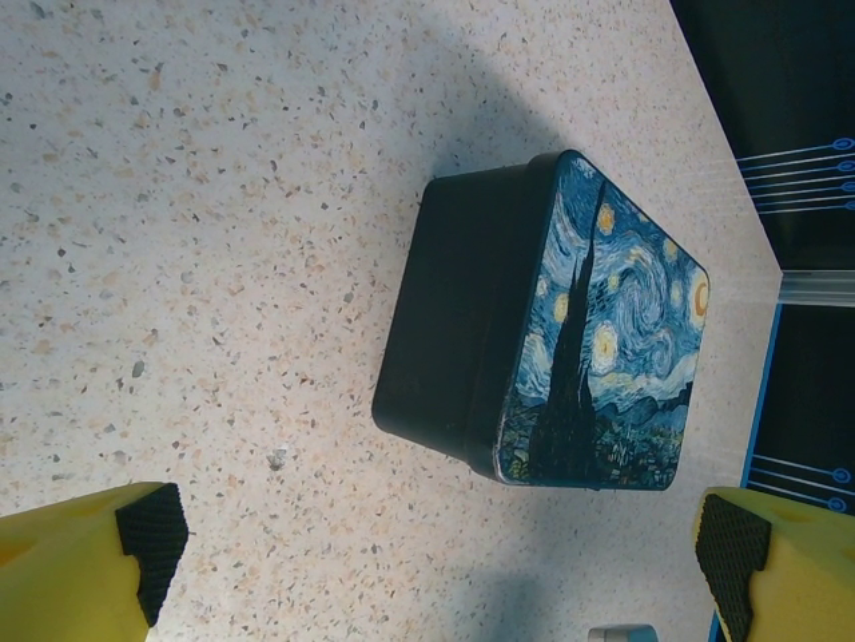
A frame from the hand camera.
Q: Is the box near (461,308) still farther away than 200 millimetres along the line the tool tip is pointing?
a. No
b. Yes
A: a
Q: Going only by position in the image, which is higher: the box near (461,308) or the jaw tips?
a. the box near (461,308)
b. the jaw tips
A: a
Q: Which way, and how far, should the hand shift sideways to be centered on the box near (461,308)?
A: right: 1.0 centimetres
